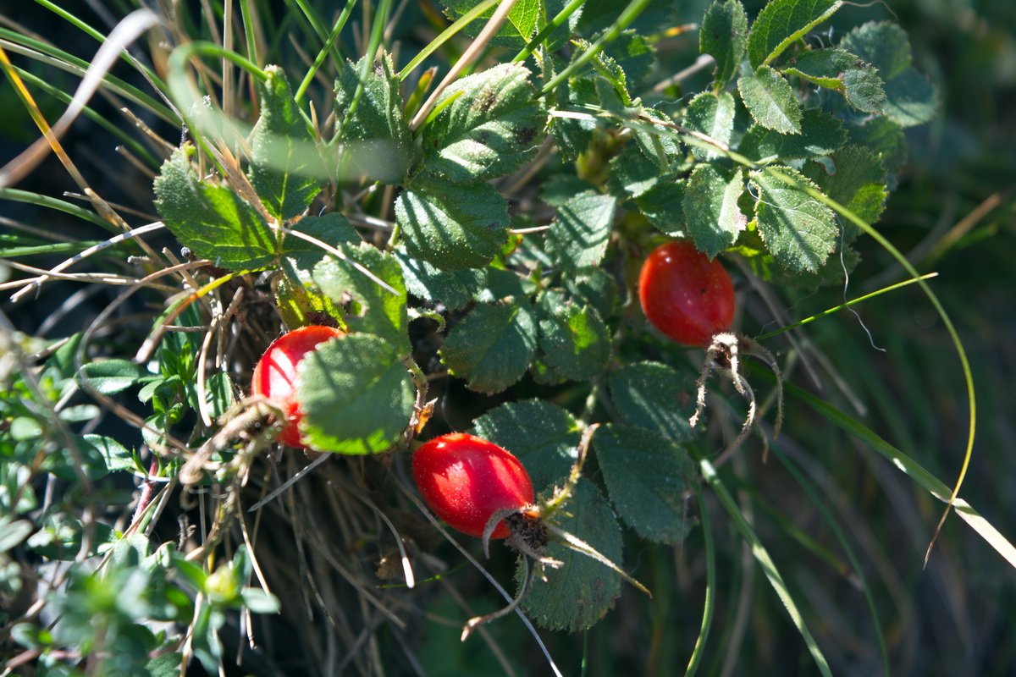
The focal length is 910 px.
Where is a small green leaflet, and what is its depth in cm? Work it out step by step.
Position in the image: (284, 151)
Opposite edges: (273, 66), (289, 218)
Size in pixels = sqrt((289 - 273)**2 + (218 - 66)**2) = 153 px
True size ~ 2.3 cm
Depth = focal length * true size / size in pixels = 910 * 2.3 / 153 = 13.7 cm
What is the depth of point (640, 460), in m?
0.155
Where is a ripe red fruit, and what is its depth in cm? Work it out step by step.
Position in the image: (471, 481)
Opposite edges: (412, 456), (530, 504)
Size in pixels = sqrt((530 - 412)**2 + (504 - 456)**2) = 127 px
True size ~ 1.9 cm
Depth = focal length * true size / size in pixels = 910 * 1.9 / 127 = 13.6 cm
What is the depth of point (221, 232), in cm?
13.4
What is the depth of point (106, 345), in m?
0.171
